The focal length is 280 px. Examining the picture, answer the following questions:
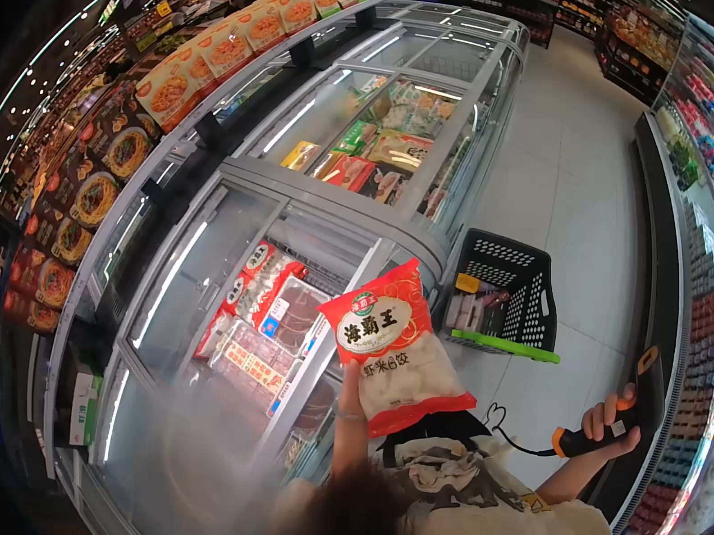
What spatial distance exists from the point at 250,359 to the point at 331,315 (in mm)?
636

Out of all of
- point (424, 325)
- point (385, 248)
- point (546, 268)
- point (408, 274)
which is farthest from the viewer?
point (546, 268)

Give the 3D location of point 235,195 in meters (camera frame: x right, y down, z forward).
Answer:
(-0.437, -0.253, 0.898)

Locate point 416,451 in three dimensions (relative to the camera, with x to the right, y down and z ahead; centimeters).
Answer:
(10.6, 34.9, 43.2)

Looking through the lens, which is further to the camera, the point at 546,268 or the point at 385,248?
the point at 546,268

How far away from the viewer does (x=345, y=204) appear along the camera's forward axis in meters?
0.707

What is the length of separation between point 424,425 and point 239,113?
4.332 ft

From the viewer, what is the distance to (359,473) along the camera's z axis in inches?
10.52

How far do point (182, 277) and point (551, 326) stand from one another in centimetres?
126.8

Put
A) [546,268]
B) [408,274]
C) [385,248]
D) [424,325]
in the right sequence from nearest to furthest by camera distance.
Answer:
[424,325] < [408,274] < [385,248] < [546,268]

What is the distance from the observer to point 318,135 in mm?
1182

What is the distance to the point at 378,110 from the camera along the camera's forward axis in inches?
45.54

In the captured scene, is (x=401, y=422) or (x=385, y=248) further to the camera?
(x=385, y=248)

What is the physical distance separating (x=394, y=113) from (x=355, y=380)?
1175 millimetres

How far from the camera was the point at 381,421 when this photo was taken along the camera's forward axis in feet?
1.180

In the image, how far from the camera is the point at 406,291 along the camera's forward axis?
14.32 inches

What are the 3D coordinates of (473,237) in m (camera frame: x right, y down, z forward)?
(0.466, -0.124, 1.046)

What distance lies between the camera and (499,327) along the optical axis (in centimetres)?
121.9

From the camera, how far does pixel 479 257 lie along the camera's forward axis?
116.9 centimetres

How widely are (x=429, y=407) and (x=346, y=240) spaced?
0.490 m

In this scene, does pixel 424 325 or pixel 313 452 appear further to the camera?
pixel 313 452

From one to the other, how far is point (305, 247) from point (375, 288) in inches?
23.00

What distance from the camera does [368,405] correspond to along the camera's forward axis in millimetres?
365
